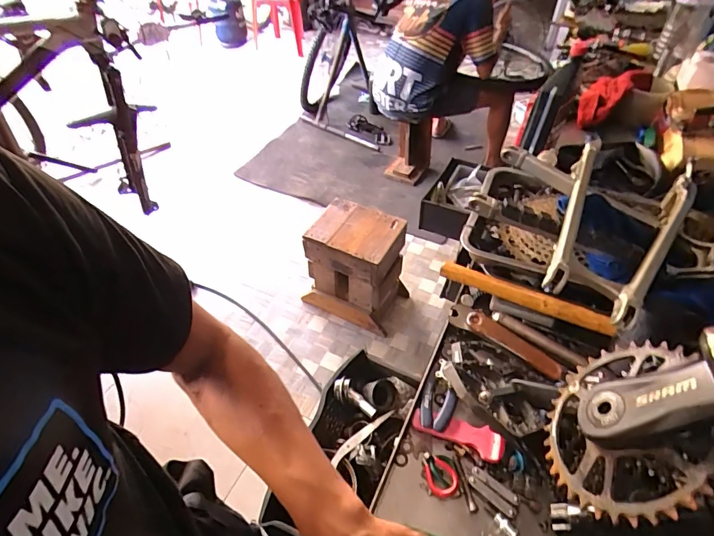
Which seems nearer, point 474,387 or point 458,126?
point 474,387

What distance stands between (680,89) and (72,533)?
4.382 feet

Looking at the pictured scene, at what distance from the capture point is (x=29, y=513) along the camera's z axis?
197 millimetres

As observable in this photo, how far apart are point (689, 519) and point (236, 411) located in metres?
0.363

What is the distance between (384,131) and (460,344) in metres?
2.218

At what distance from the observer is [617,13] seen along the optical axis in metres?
1.695

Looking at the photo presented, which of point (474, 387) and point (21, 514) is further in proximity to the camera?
point (474, 387)

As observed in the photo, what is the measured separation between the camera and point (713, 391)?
0.255m

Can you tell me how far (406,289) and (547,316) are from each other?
3.845ft

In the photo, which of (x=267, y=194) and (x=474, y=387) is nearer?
(x=474, y=387)

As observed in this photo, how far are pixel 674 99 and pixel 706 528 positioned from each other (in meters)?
1.037

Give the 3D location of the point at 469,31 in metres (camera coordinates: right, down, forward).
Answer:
(0.494, -1.044, 1.879)

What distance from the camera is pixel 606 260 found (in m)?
0.633

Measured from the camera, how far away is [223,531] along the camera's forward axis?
0.449m

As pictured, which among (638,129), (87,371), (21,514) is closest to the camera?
(21,514)

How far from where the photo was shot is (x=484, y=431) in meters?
0.563

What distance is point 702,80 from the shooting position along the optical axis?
99.7 centimetres

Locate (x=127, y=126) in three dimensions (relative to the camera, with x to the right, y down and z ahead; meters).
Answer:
(-0.736, -0.455, 1.366)

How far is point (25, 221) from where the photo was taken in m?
0.218

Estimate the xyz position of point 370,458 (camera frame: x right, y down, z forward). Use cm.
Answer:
(1.9, 26.9, 60.2)

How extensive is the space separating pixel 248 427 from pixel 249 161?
2.159 metres

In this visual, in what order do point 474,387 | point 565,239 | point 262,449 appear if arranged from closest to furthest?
point 262,449
point 474,387
point 565,239

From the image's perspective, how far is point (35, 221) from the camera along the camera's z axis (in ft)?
0.731
